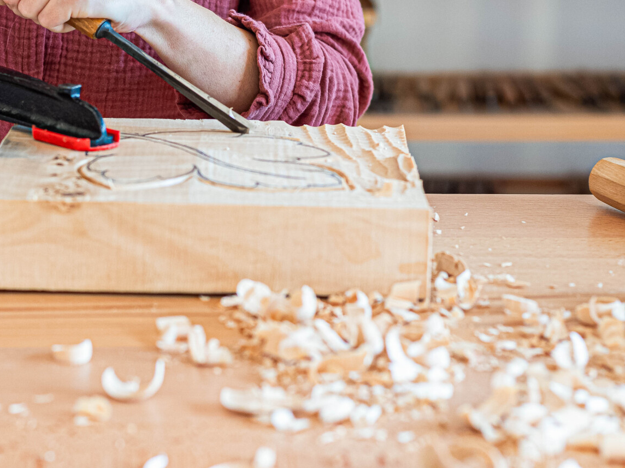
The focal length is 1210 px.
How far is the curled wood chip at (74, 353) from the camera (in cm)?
72.0
